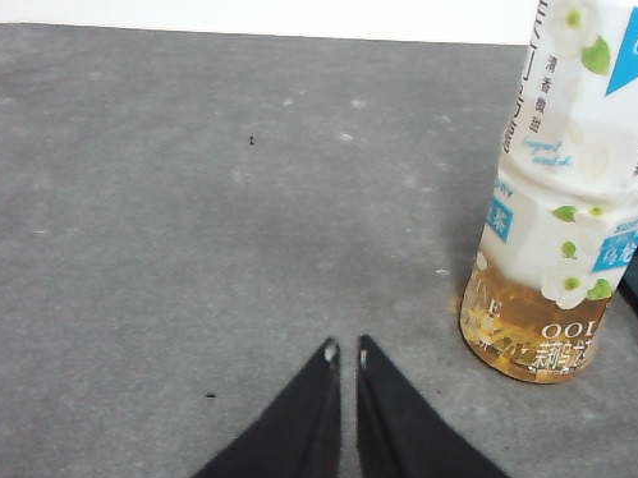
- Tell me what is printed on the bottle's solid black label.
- The bottle's label isn't solid black; it is mostly white with blue and green details.
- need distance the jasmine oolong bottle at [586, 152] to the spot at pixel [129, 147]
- approx 13.5 inches
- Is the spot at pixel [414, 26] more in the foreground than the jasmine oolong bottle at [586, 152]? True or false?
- False.
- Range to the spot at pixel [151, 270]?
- The camera is 12.8 inches from the spot at pixel [151, 270].
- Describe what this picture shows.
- A bottle with a mostly white label and amber liquid stands on a grey surface at the right, with the dark tips of a gripper at the bottom.
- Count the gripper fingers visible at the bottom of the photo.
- There are two gripper fingers.
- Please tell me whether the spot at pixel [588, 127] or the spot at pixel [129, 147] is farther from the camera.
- It's the spot at pixel [129, 147].
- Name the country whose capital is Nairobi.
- Kenya
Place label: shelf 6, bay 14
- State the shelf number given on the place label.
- Shelf 6
